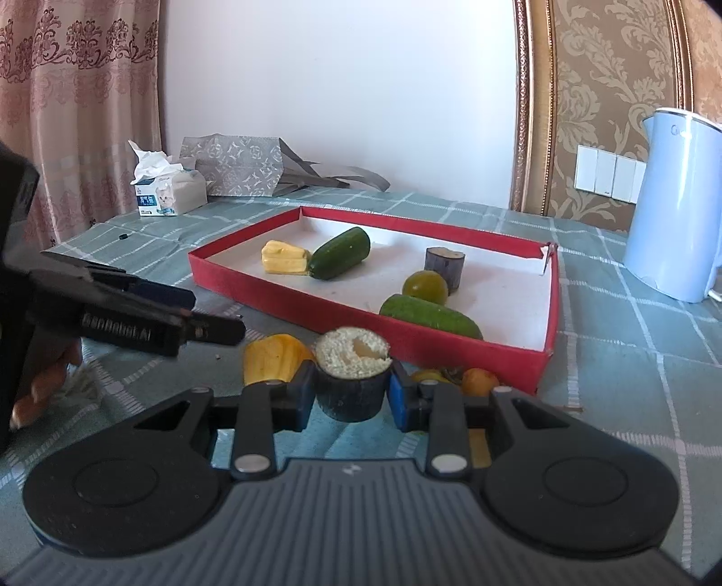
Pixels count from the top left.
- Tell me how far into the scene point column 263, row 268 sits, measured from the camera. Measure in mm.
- 345 mm or so.
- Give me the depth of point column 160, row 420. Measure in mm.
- Roughly 71 mm.
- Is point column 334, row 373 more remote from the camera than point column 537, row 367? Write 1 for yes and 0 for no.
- 0
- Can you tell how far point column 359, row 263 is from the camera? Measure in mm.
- Roughly 338 mm.
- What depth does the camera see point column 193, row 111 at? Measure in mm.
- The camera is 1022 mm from point column 193, row 111.
